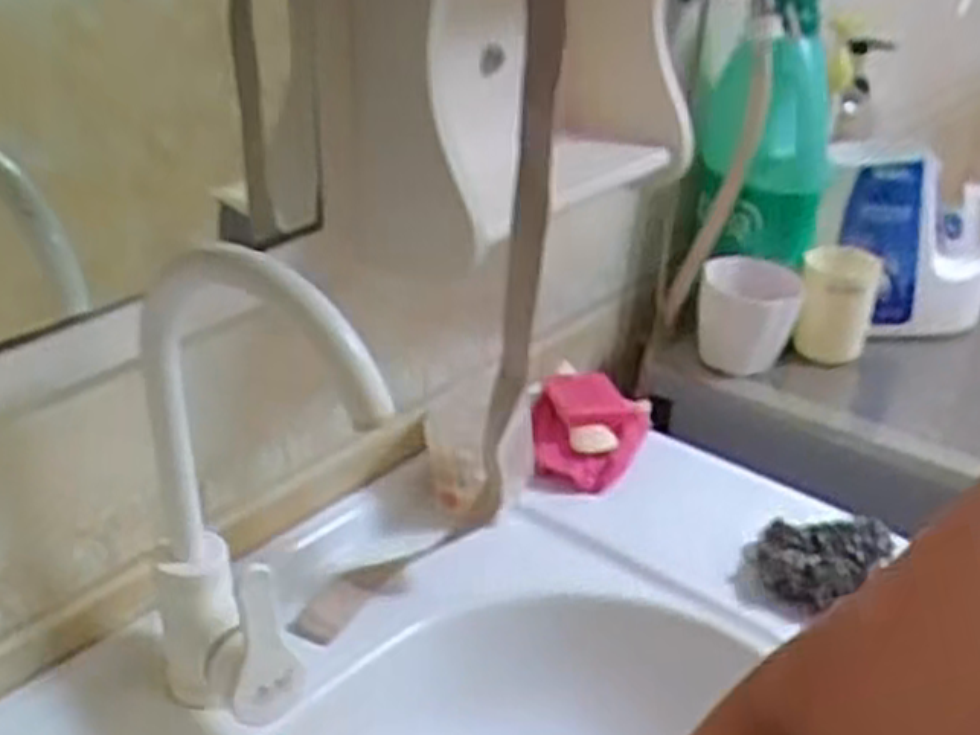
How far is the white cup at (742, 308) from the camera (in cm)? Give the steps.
Edge pixels: (745, 256), (745, 377)
Real span ≈ 11.0 cm
Span in pixels = 377 − 256 = 121 px
Focal length ≈ 1160 px
Distance = focal length × real span / span in pixels = 1160 × 11.0 / 121 = 105.5 cm
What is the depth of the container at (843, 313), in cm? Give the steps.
Edge pixels: (847, 245), (829, 366)
Real span ≈ 11.3 cm
Span in pixels = √((847 − 829)² + (366 − 245)²) = 122 px
Distance = focal length × real span / span in pixels = 1160 × 11.3 / 122 = 107.4 cm
